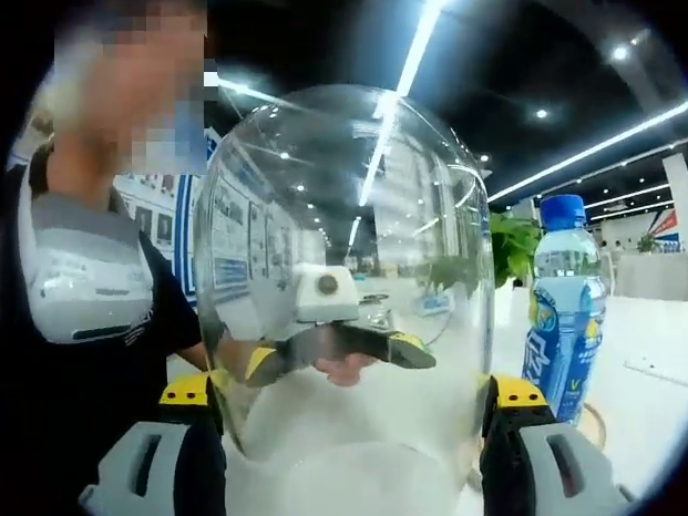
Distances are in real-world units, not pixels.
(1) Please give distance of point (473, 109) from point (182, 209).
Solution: 331 cm.
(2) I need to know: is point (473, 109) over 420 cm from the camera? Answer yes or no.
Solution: No.
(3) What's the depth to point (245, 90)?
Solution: 183 cm.
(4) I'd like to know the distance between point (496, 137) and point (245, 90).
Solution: 328 cm.
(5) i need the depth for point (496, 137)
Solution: 251 cm.
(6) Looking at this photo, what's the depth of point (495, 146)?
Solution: 270 cm.
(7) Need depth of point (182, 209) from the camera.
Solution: 162 cm.
